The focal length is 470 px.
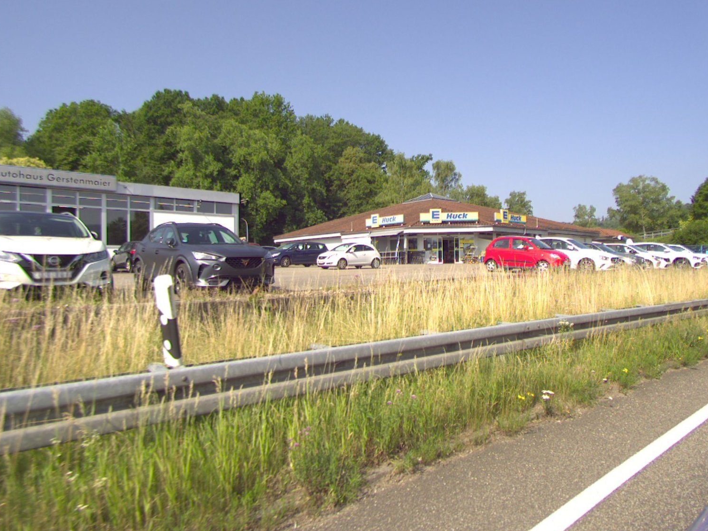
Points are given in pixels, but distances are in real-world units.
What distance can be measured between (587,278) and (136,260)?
10418 mm

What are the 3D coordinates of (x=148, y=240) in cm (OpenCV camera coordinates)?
(-474, -57, 1090)

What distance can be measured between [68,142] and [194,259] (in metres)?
82.1

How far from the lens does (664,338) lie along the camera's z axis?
6700mm

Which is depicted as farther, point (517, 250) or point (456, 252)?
point (456, 252)

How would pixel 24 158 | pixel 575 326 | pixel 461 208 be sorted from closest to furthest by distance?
1. pixel 575 326
2. pixel 461 208
3. pixel 24 158

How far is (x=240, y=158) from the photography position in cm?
7617

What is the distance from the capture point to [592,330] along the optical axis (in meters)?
5.80

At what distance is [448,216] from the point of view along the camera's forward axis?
38.9 metres

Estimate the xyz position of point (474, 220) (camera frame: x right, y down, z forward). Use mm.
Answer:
(10115, -3639, 39246)

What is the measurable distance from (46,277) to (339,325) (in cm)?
428

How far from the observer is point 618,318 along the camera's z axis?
6.73m

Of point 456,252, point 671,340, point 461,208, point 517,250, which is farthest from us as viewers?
point 461,208

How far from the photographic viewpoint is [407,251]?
130 feet

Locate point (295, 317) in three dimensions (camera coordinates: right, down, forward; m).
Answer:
(-0.80, 0.68, 6.47)

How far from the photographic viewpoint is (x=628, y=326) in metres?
6.62

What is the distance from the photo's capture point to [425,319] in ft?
21.1

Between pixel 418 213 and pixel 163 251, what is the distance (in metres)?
36.6

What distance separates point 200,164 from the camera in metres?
71.6

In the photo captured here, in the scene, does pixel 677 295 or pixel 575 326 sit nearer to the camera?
pixel 575 326

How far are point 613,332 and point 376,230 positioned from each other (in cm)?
3642

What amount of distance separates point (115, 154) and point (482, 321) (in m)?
77.1
